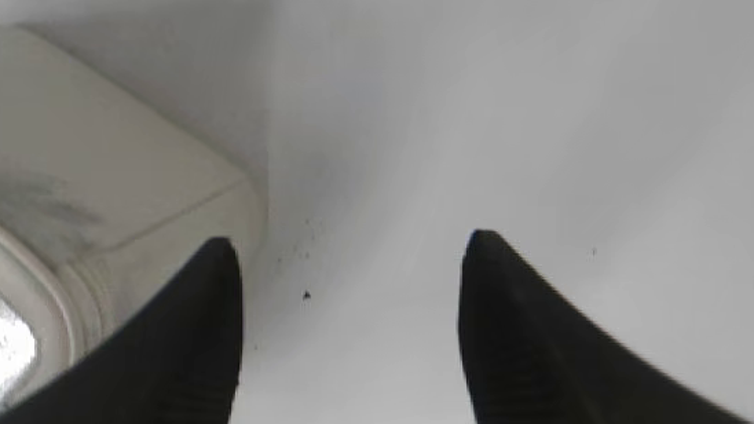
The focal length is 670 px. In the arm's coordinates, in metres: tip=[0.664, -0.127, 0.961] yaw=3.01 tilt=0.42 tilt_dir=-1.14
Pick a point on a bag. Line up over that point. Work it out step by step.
Bag: at (66, 161)
Where the gripper would land: (431, 182)
Error right in the image ≈ -0.118 m
Error up in the image ≈ 0.013 m
Image right, in the arm's axes = (cos(yaw), sin(yaw)) = (cos(3.01), sin(3.01)) = (-0.991, 0.131)
Image up, in the arm's axes = (-sin(yaw), cos(yaw)) = (-0.131, -0.991)
Move = error right × image right + error up × image up = -0.118 × (-0.991, 0.131) + 0.013 × (-0.131, -0.991) = (0.115, -0.028) m
New position = tip + move = (0.664, -0.127) + (0.115, -0.028) = (0.779, -0.155) m
Length of the move = √(0.115² + (-0.028)²) = 0.118 m
Already lined up (within 0.02 m)? 0.118 ≥ 0.02, so no
